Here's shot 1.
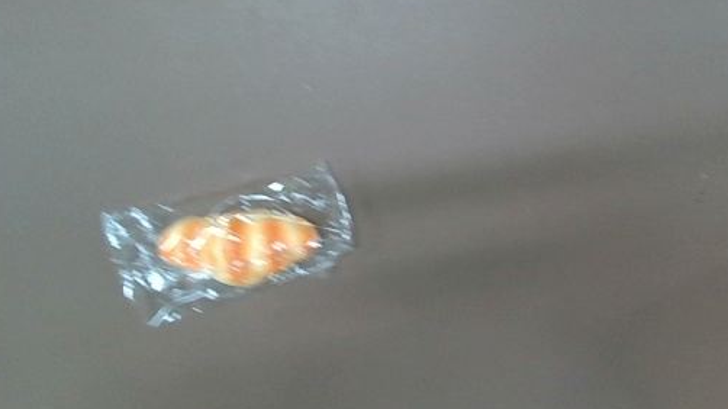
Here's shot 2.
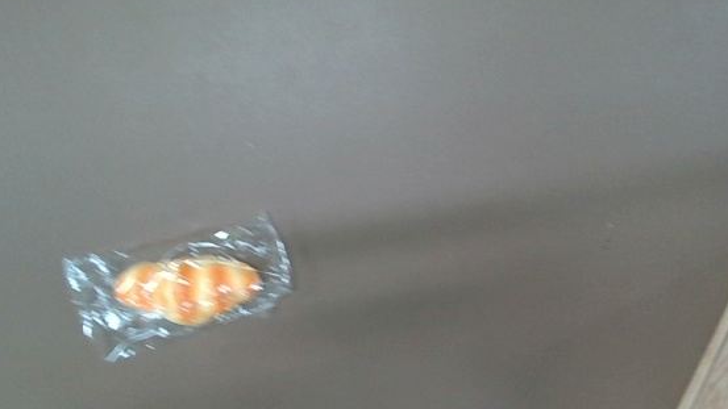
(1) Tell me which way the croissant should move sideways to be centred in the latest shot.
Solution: right
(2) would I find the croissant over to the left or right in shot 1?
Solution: left
